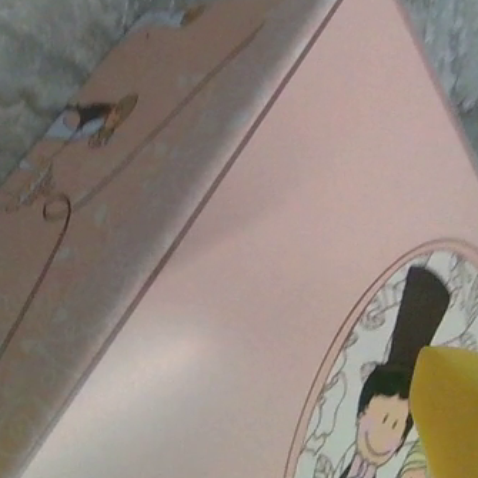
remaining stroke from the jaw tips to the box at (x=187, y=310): 0.015 metres
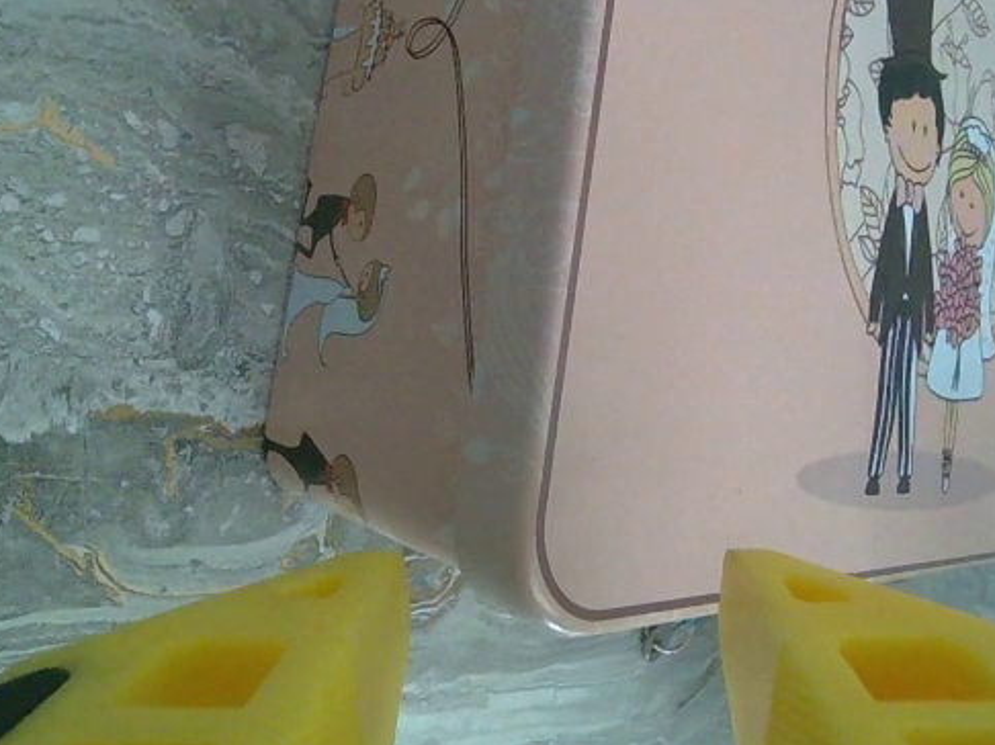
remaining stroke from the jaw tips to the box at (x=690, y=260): 0.043 metres
